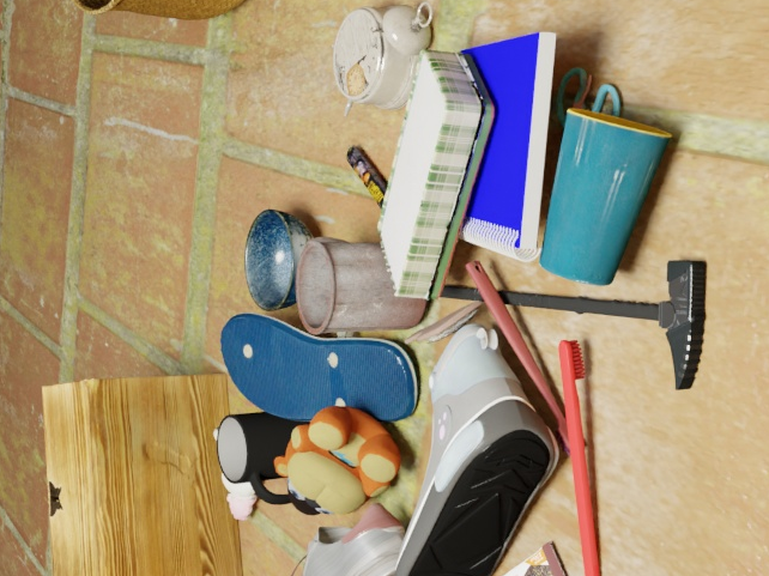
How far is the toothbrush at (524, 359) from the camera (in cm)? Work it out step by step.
Edge pixels: (468, 263), (567, 443)
True span across the line of sight ≈ 17.6 cm
Span in pixels = sqrt((567 - 468)^2 + (443 - 263)^2) = 205 px
Focal length ≈ 1100 px
Distance = focal length * true span / span in pixels = 1100 * 17.6 / 205 = 94.4 cm
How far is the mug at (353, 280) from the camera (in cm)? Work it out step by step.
Edge pixels: (296, 302), (427, 302)
True span across the line of sight ≈ 13.0 cm
Span in pixels = 427 - 296 = 131 px
Distance = focal length * true span / span in pixels = 1100 * 13.0 / 131 = 109.2 cm
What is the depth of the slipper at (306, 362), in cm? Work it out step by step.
Edge pixels: (221, 354), (418, 394)
True span across the line of sight ≈ 21.9 cm
Span in pixels = sqrt((418 - 221)^2 + (394 - 354)^2) = 201 px
Distance = focal length * true span / span in pixels = 1100 * 21.9 / 201 = 119.9 cm
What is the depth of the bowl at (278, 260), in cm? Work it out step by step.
Edge pixels: (284, 212), (261, 309)
True span across the line of sight ≈ 11.3 cm
Span in pixels = sqrt((284 - 261)^2 + (309 - 212)^2) = 100 px
Distance = focal length * true span / span in pixels = 1100 * 11.3 / 100 = 124.3 cm
